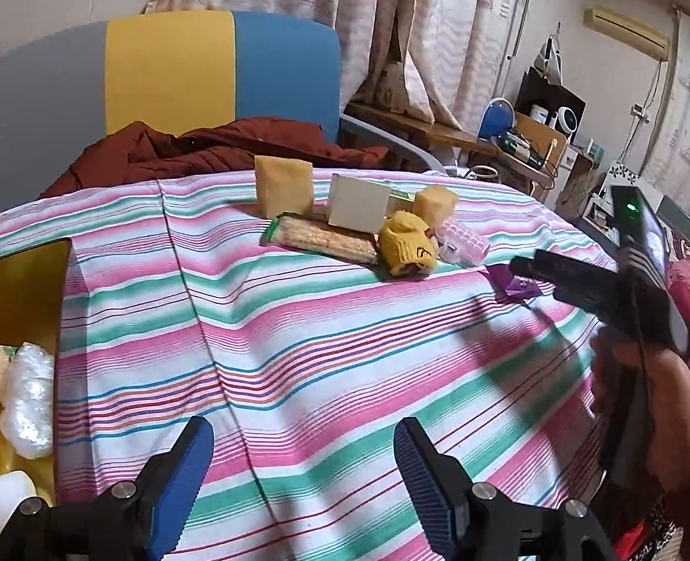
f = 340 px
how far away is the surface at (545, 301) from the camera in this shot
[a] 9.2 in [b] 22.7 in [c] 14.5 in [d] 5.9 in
[c] 14.5 in

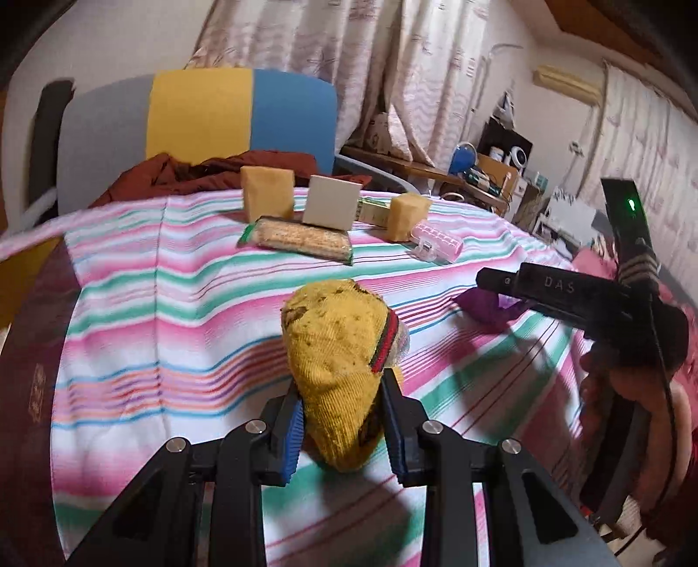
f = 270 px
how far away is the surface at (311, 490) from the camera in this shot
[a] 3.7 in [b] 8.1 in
[a] 3.7 in

